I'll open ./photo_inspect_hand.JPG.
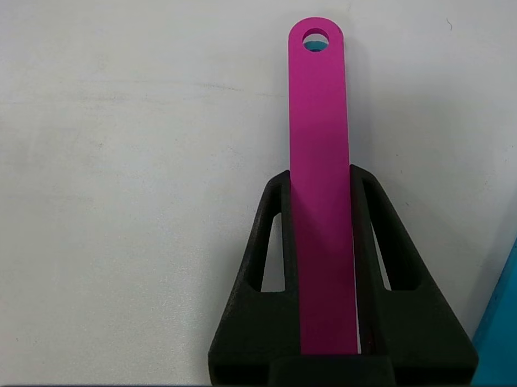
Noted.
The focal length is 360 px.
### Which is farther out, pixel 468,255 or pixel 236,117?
pixel 236,117

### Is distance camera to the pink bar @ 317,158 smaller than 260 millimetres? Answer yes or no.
yes

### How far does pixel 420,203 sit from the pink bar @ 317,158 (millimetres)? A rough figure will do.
40

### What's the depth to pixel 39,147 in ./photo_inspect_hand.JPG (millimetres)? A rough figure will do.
151

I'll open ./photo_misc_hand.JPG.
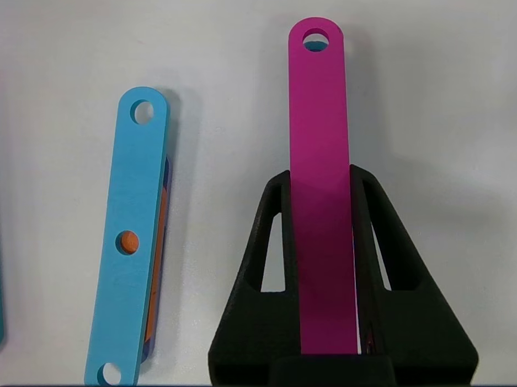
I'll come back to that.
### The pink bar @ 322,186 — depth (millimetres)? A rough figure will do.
119

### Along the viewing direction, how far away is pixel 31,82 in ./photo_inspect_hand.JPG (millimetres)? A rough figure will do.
158

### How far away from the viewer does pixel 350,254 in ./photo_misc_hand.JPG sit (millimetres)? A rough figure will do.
114

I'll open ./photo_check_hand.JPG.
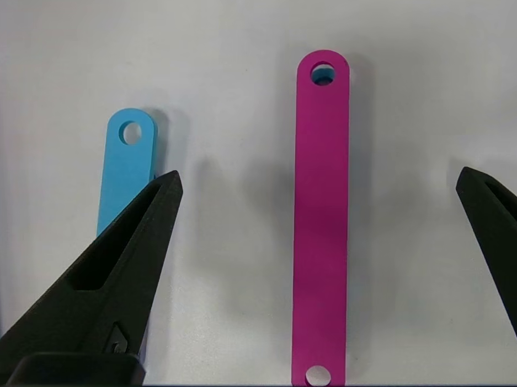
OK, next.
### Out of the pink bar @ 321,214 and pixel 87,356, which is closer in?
pixel 87,356

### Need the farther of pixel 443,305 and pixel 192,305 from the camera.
pixel 192,305

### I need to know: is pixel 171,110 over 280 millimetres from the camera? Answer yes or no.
no

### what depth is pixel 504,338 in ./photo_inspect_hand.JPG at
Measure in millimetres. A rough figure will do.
103

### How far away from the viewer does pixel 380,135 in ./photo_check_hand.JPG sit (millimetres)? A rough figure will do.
138

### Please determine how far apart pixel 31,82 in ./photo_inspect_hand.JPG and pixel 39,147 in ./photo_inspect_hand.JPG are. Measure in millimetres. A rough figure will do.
29

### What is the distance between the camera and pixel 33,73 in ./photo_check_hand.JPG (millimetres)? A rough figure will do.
171

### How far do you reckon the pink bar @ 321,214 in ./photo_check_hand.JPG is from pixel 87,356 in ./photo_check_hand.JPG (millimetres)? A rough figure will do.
86

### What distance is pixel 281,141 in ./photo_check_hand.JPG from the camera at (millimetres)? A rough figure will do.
146

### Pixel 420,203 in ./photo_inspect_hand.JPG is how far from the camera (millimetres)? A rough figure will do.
123

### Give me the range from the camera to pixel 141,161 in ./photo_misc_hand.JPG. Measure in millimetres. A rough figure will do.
140

